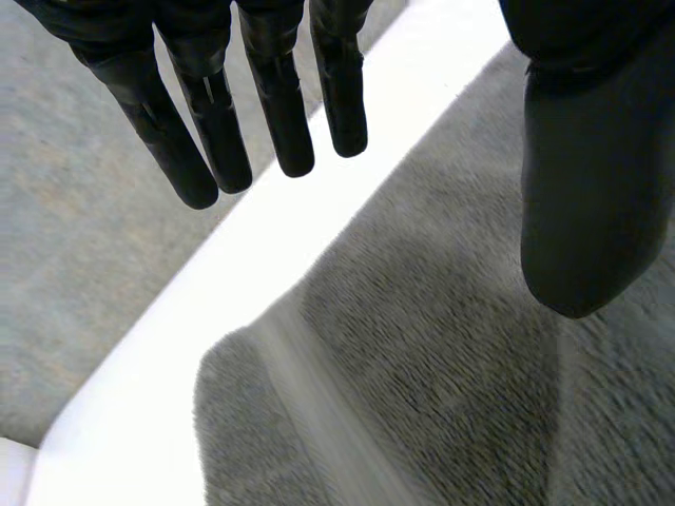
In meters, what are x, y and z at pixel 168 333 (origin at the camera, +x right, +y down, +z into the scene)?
(-0.179, 0.081, 0.435)

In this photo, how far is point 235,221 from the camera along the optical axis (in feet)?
1.68

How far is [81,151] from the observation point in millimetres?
458

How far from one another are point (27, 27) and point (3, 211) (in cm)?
18.9

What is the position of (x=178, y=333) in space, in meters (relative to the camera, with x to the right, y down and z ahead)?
(-0.161, 0.078, 0.416)

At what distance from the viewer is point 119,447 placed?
1.147 ft

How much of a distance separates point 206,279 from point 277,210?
11.1 cm

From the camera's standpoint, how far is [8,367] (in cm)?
47.3

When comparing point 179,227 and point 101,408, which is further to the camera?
point 179,227

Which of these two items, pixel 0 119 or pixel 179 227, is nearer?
pixel 0 119

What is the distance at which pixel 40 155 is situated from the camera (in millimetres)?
442

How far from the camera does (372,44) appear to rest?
1.940 ft

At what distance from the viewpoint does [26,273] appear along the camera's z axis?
461 millimetres

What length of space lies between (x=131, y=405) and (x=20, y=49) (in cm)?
37.2

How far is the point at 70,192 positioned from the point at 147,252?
0.11 m

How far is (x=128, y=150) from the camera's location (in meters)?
0.48

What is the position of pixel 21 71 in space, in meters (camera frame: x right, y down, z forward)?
(-0.323, -0.189, 0.418)

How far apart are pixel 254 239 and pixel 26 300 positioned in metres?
0.28

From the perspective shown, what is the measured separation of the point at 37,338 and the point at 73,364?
51 mm

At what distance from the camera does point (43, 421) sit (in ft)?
1.65
